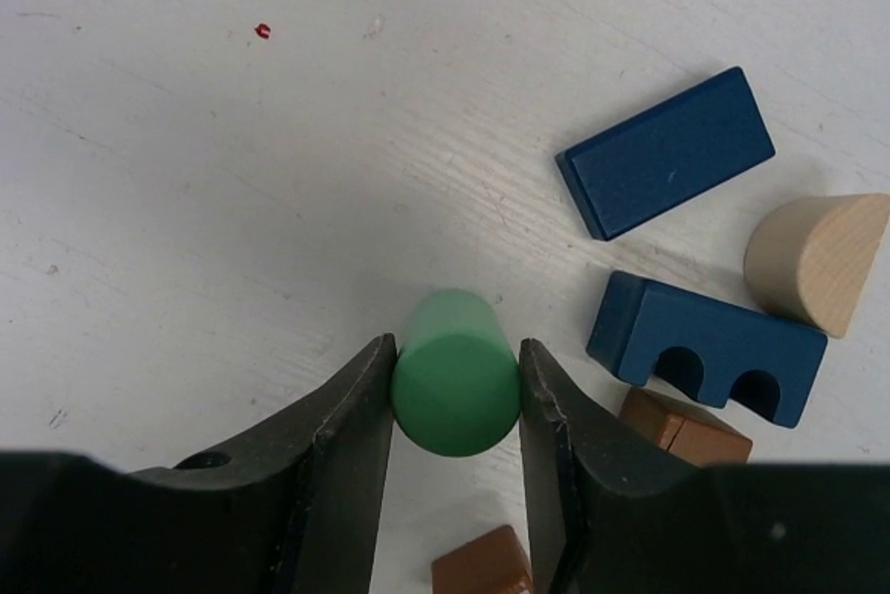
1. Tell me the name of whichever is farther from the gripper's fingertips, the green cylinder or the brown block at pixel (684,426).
The brown block.
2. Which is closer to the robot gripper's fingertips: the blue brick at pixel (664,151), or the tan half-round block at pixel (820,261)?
The blue brick.
